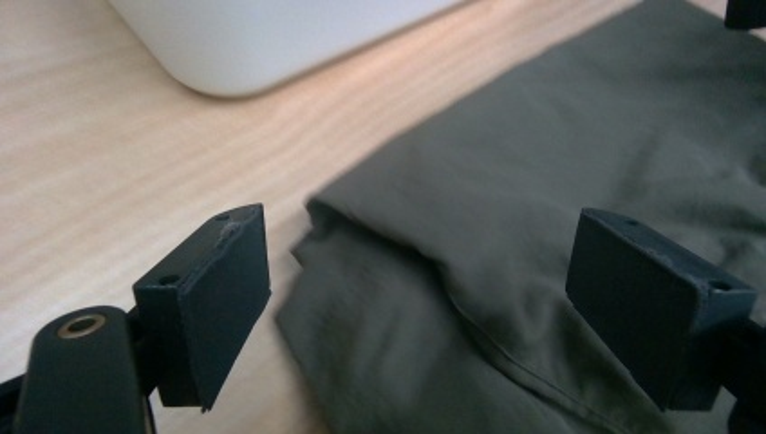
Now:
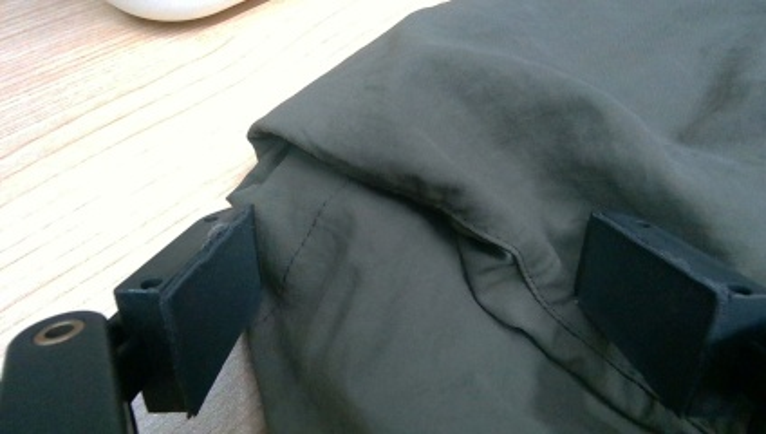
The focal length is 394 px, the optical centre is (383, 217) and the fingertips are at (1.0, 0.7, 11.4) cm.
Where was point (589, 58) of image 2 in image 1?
[546, 158]
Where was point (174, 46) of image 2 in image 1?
[227, 118]
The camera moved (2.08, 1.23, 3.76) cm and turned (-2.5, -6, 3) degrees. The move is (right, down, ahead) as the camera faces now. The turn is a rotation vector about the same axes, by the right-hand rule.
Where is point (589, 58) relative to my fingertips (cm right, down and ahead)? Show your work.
Match in image 1: (546, 158)
Lens distortion: small
Corrected for the turn = (546, 158) rotated by (2.5, 6, -3) degrees = (594, 127)
Disparity in y = 127 - 58 = 69 px
Pixels from centre = 127 - 217 = -90 px
Depth = (focal length * move down - pixels from centre * move ahead) / disparity = (394 * 1.23 - (-90) * 3.76) / 69 = (484.62 - (-338.4)) / 69 = 823.02 / 69 = 11.9 cm
Right of the camera = (x - centre x) * depth / focal length = (589 - 383) * 11.9 / 394 = 6.2 cm
Down from the camera = (y - centre y) * depth / focal length = (58 - 217) * 11.9 / 394 = -4.8 cm
Offset = (right, down, depth) - fingertips = (6.2, -4.8, 11.9) - (1.0, 0.7, 11.4) = (5.2, -5.5, 0.5) cm
Between the fingers? no
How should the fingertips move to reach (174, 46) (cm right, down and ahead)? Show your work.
Match in image 1: (227, 118)
Lens distortion: small
Corrected for the turn = (227, 118) rotated by (2.5, 6, -3) degrees = (266, 110)
Disparity in x = 266 - 174 = 92 px
Pixels from centre = 266 - 383 = -117 px
Depth = (focal length * move right - pixels from centre * move ahead) / disparity = (394 * 2.08 - (-117) * 3.76) / 92 = (819.52 - (-439.92)) / 92 = 1259.44 / 92 = 13.7 cm
Right of the camera = (x - centre x) * depth / focal length = (174 - 383) * 13.7 / 394 = -7.3 cm
Down from the camera = (y - centre y) * depth / focal length = (46 - 217) * 13.7 / 394 = -5.9 cm
Offset = (right, down, depth) - fingertips = (-7.3, -5.9, 13.7) - (1.0, 0.7, 11.4) = (-8.3, -6.6, 2.3) cm
Between the fingers? no
